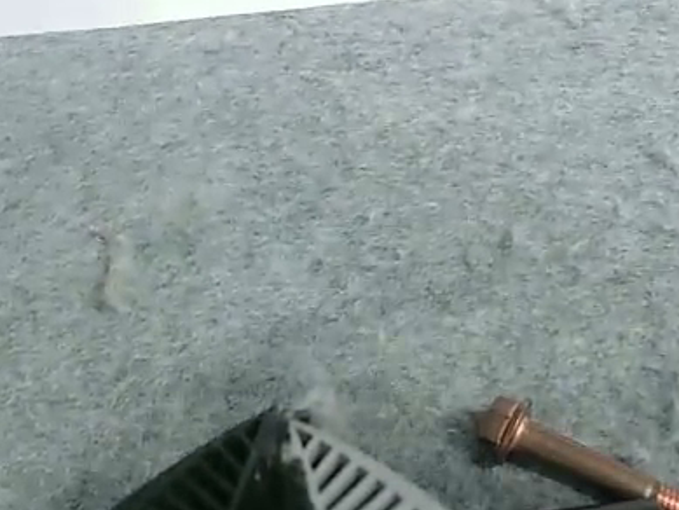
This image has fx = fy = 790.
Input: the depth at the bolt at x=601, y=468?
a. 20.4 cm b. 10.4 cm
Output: a
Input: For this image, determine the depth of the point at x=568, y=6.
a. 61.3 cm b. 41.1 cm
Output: b
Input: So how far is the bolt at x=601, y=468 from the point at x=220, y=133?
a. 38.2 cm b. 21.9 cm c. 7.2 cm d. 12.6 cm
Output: b
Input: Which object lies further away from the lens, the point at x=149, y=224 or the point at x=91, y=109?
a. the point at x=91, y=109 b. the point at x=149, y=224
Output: a
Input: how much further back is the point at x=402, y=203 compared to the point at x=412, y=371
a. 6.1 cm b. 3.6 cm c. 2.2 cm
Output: a
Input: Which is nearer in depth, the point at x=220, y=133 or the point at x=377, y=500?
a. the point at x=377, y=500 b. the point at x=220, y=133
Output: a
